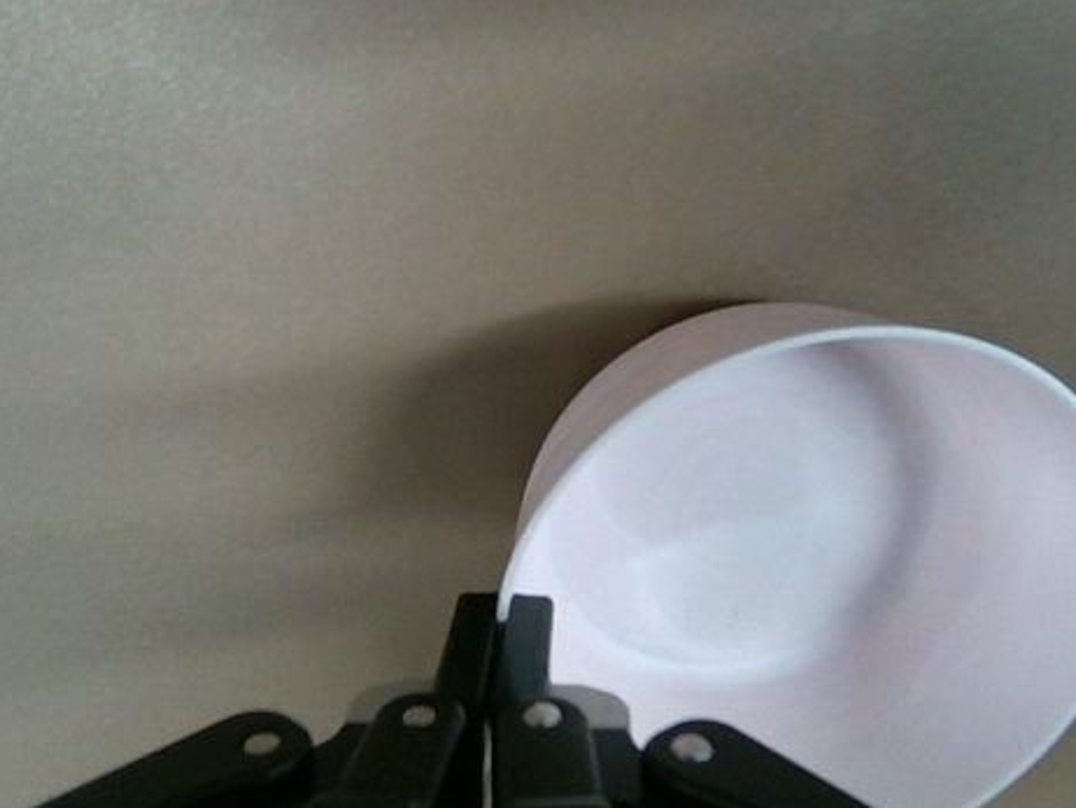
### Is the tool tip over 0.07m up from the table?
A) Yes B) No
B) No

